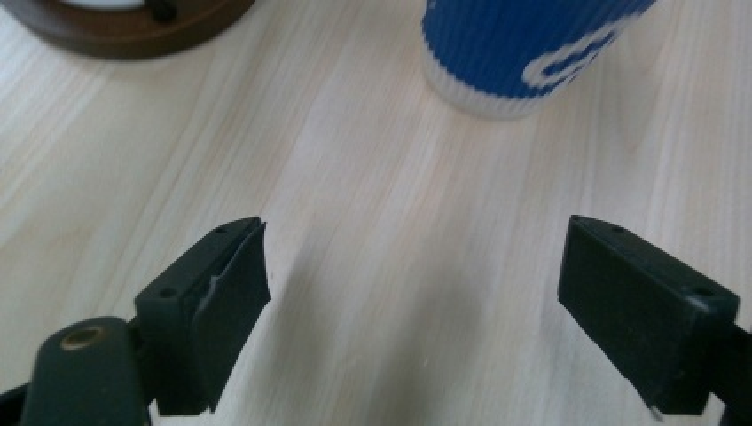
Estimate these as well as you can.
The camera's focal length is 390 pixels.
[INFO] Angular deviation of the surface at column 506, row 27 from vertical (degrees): 2
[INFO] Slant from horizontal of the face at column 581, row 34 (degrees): 87
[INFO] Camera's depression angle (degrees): 71
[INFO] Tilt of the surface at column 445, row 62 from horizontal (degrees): 85
